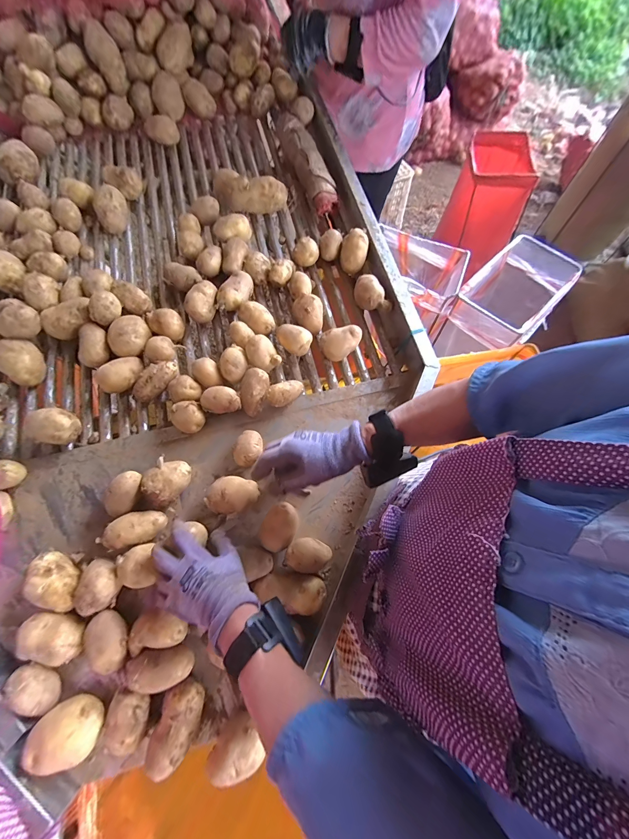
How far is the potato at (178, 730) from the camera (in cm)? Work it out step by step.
Opposite edges: (193, 679), (155, 782)
Physical span ≈ 14.0 cm
Apparent span = √((193 - 155)² + (782 - 679)²) = 110 px
Focal length ≈ 310 px
Depth = focal length × physical span / apparent span = 310 × 14.0 / 110 = 39.5 cm
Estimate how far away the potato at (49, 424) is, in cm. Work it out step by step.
Opposite edges: (23, 422), (81, 429)
Physical span ≈ 9.5 cm
Apparent span = √((81 - 23)² + (429 - 422)²) = 58 px
Depth = focal length × physical span / apparent span = 310 × 9.5 / 58 = 50.8 cm
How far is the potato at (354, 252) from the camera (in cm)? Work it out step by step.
Opposite edges: (359, 228), (350, 276)
Physical span ≈ 10.1 cm
Apparent span = √((359 - 350)² + (276 - 228)²) = 49 px
Depth = focal length × physical span / apparent span = 310 × 10.1 / 49 = 63.9 cm
